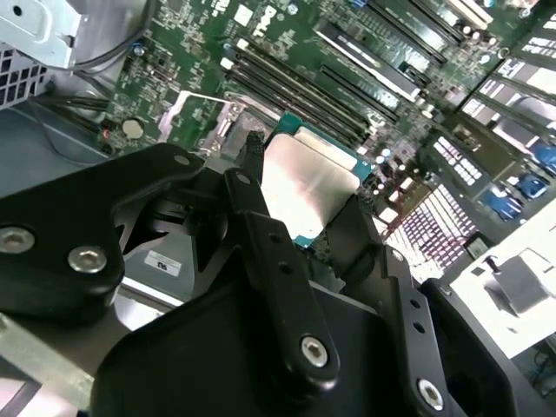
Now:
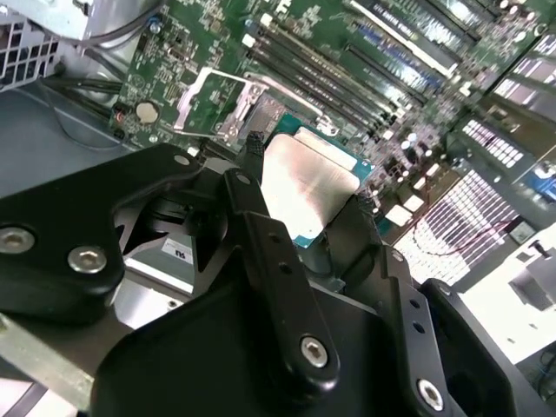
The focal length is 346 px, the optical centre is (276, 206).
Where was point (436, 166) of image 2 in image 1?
[410, 180]
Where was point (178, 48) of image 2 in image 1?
[161, 69]
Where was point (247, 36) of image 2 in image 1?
[224, 59]
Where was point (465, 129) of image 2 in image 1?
[435, 146]
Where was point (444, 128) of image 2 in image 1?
[417, 143]
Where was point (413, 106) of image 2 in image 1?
[386, 123]
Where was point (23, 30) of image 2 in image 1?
[13, 56]
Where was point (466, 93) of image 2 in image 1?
[429, 116]
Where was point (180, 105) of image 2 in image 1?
[161, 124]
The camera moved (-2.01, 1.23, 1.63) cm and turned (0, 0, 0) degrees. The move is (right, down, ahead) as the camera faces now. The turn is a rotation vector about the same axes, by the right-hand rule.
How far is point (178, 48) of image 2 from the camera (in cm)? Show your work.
In image 1: (161, 69)
Lens distortion: small
With the camera's turn undone = (161, 69) rotated by (0, 0, 0) degrees = (161, 69)
Shift in y = 69 - 48 = 21 px
Pixels from centre = 69 - 206 = -137 px
Depth = (focal length * move down - pixels from centre * move ahead) / shift = (346 * 1.23 - (-137) * 1.63) / 21 = (425.58 - (-223.31)) / 21 = 648.89 / 21 = 30.9 cm
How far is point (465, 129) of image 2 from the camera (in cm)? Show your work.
In image 1: (435, 146)
Lens distortion: small
With the camera's turn undone = (435, 146) rotated by (0, 0, 0) degrees = (435, 146)
Shift in x = 435 - 465 = -30 px
Pixels from centre = 435 - 276 = 159 px
Depth = (focal length * move right - pixels from centre * move ahead) / shift = (346 * (-2.01) - 159 * 1.63) / (-30) = (-695.46 - 259.17) / (-30) = -954.63 / (-30) = 31.8 cm
